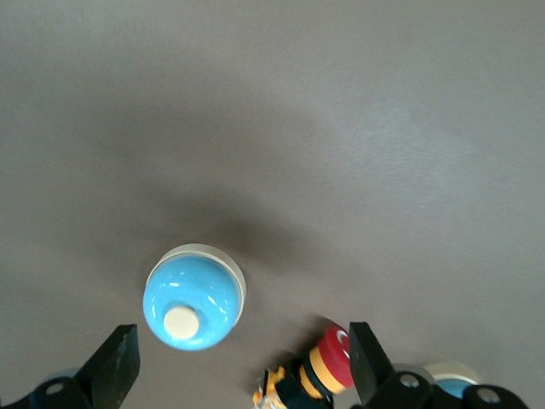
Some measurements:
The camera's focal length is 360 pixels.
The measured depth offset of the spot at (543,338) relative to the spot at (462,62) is 3.7 cm.
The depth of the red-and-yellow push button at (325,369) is 21.7 cm.
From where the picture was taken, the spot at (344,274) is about 23.5 cm away.
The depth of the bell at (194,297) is 20.2 cm.
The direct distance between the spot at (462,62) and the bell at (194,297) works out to 20.3 cm.
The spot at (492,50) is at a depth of 20.3 cm.
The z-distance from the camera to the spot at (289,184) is 22.3 cm.
